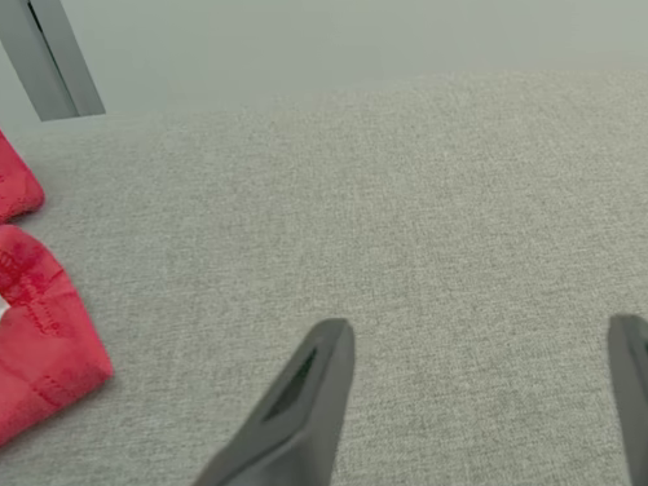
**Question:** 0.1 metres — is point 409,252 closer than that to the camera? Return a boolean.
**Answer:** False

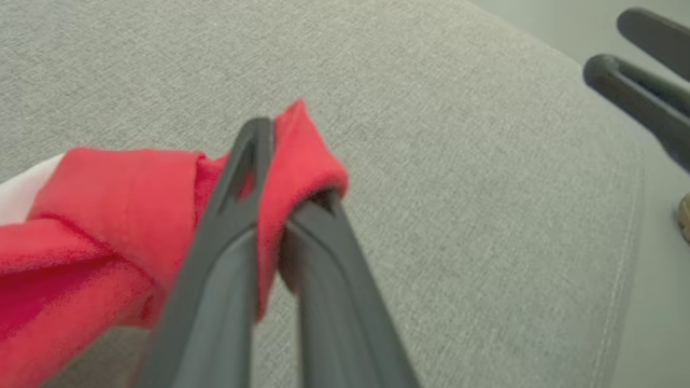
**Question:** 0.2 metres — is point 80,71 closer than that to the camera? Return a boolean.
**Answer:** False

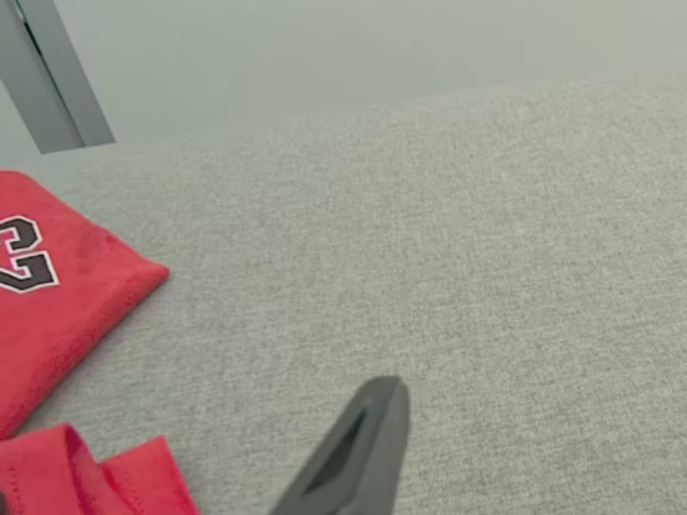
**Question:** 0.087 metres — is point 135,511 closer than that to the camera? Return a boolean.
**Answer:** False

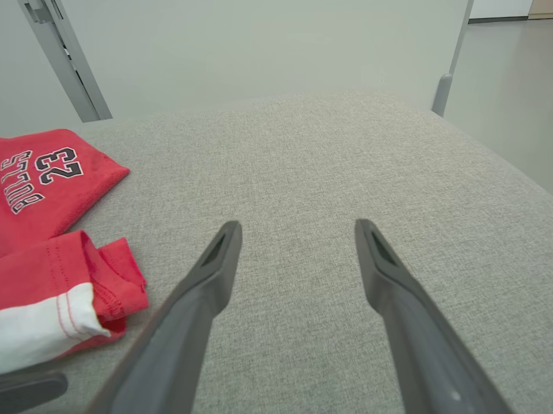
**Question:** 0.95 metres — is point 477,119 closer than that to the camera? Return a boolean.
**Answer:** False

